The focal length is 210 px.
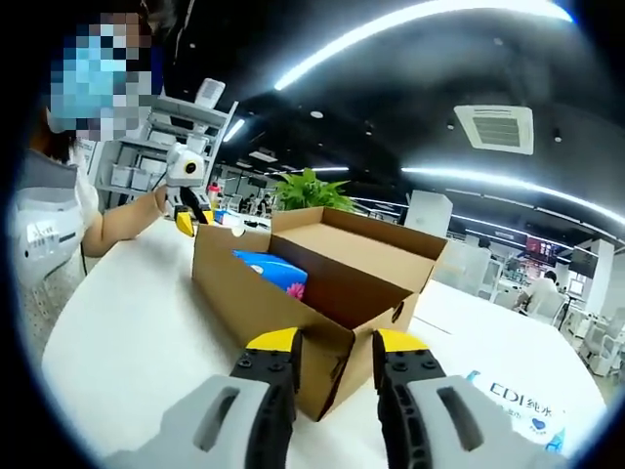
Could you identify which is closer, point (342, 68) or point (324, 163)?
point (342, 68)

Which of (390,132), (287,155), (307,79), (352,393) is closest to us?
(352,393)

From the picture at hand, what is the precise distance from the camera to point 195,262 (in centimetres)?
27.1

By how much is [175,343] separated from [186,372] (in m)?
0.041

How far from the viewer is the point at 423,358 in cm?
7.2

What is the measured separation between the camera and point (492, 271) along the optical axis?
1.751m

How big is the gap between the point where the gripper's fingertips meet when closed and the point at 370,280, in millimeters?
125

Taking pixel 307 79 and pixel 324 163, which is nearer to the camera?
pixel 307 79

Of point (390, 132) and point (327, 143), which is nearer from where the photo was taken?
point (390, 132)

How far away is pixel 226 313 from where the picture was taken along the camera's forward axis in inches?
7.72

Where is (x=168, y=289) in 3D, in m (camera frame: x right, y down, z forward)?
(-0.229, 0.073, 0.219)

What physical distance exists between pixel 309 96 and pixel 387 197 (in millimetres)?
3491

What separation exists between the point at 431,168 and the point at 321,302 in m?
4.338

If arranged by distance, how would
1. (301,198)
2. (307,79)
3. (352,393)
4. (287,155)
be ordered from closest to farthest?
(352,393) → (301,198) → (307,79) → (287,155)

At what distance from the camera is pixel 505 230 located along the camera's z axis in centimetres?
420.1

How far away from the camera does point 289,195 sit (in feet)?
2.704

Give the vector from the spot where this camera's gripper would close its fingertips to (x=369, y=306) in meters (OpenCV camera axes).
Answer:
(0.039, 0.029, 0.116)

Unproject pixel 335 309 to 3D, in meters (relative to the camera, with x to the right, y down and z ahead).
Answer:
(0.008, 0.098, 0.273)

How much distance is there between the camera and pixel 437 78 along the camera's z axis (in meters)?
1.491

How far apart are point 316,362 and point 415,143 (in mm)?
3771

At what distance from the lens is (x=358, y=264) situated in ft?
0.953

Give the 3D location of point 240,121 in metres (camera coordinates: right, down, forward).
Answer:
(-1.986, -2.609, 3.739)

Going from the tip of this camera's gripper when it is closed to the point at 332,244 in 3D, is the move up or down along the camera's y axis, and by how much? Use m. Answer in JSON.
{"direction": "up", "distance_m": 0.044}

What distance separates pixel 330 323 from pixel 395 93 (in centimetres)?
286.8

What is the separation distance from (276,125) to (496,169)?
4455 mm

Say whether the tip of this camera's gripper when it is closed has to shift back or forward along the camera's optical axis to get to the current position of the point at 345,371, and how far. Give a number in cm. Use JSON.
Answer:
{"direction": "back", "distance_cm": 2.1}

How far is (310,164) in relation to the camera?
525.8cm
